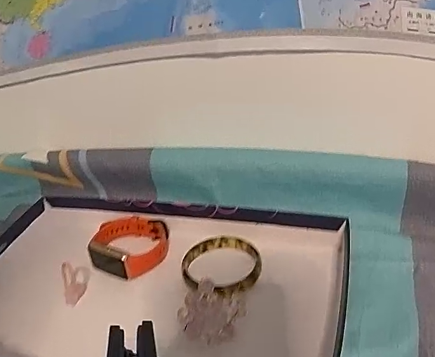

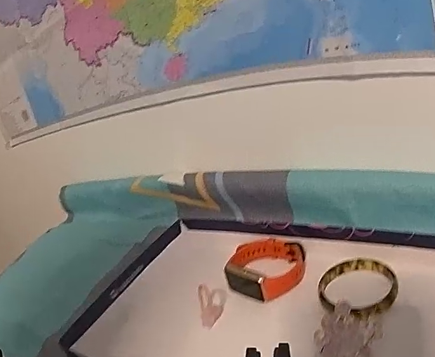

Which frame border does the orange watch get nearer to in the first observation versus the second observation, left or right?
Left.

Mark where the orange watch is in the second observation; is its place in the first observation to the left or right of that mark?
Left.

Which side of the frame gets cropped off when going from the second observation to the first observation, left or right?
Left.

